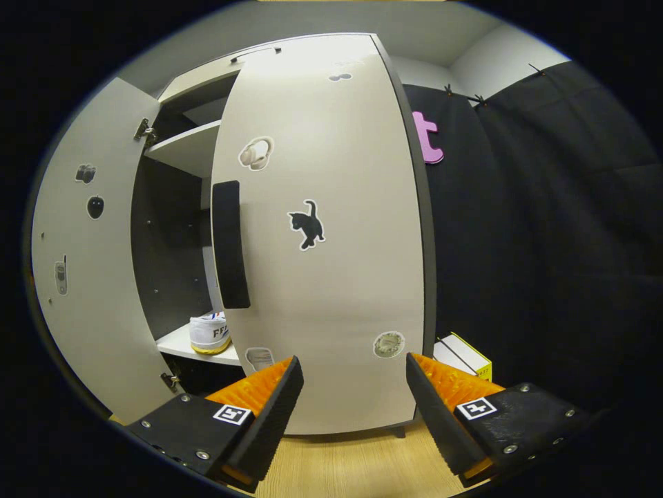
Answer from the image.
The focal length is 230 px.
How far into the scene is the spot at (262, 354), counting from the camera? approximately 0.255 m
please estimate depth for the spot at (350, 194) approximately 0.242 m
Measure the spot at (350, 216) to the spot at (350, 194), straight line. approximately 0.028 m
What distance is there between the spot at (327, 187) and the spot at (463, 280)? approximately 0.798 m
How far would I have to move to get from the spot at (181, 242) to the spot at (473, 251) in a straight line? approximately 1.037 m
